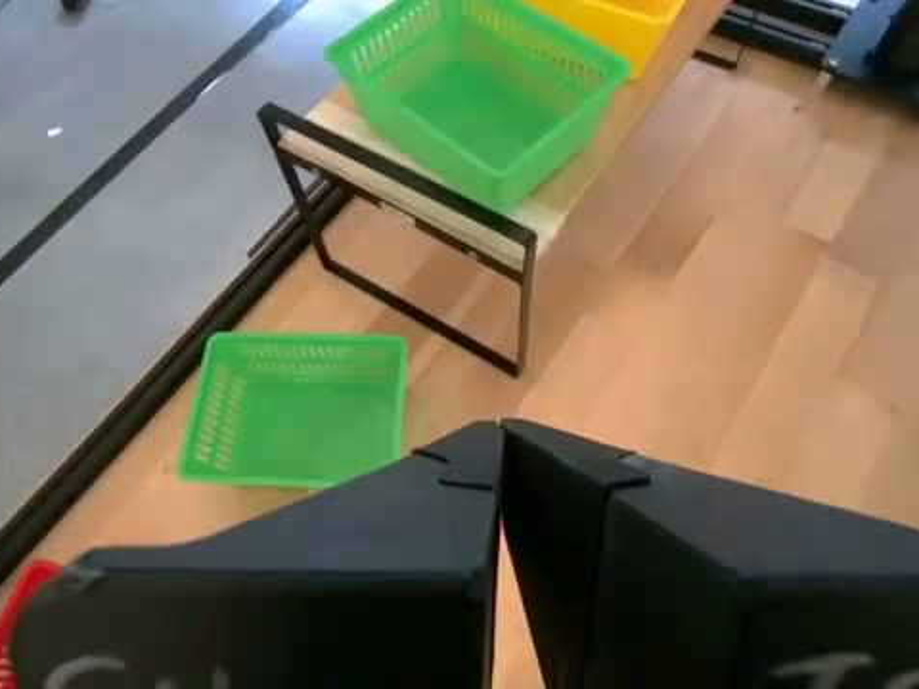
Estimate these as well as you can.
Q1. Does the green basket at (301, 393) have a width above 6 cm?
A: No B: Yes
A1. B: Yes

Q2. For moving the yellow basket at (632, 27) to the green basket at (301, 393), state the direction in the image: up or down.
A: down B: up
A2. A: down

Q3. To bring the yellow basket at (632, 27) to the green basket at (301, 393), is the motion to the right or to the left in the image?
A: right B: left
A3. B: left

